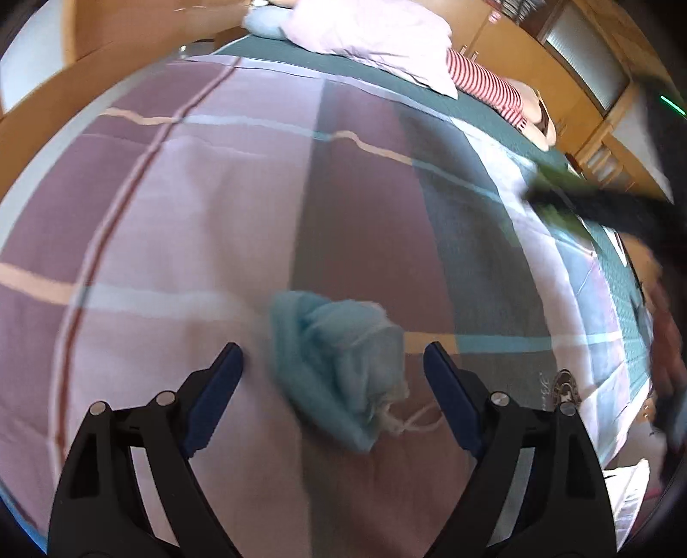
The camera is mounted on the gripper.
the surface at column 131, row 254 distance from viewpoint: 13.5 cm
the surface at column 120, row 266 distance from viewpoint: 12.9 cm
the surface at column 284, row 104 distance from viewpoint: 26.8 cm
